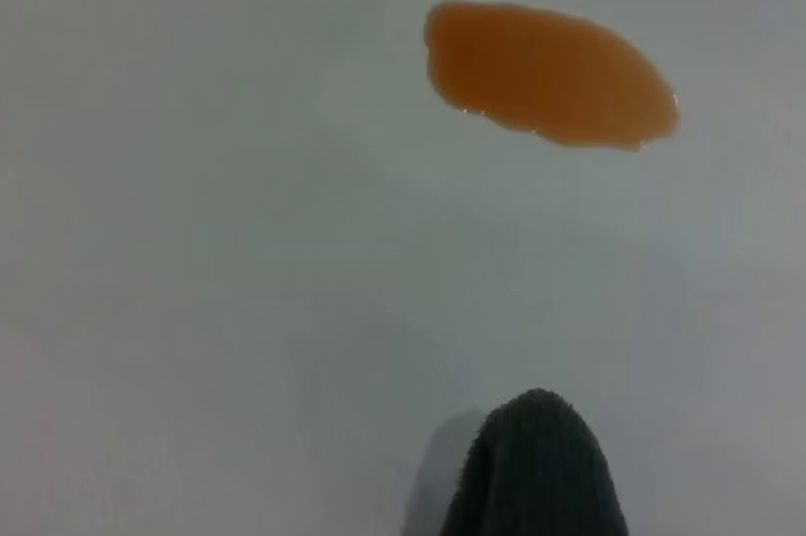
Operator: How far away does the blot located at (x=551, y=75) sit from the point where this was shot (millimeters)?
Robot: ~273 millimeters
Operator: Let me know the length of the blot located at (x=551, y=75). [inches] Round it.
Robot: ~3 inches
